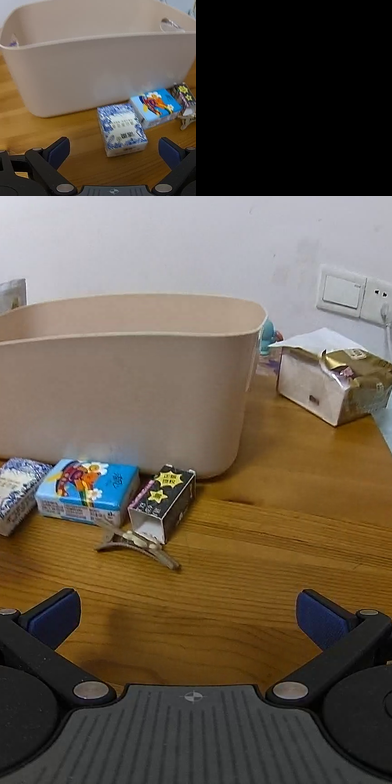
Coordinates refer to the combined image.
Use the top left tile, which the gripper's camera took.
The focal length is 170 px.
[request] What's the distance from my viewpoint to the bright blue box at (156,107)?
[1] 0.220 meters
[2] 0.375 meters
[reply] [1]
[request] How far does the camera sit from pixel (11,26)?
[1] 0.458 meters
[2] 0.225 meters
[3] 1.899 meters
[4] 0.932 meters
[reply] [2]
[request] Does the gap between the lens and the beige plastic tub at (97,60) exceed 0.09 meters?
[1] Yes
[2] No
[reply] [1]
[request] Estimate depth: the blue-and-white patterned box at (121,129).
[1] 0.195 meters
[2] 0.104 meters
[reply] [1]
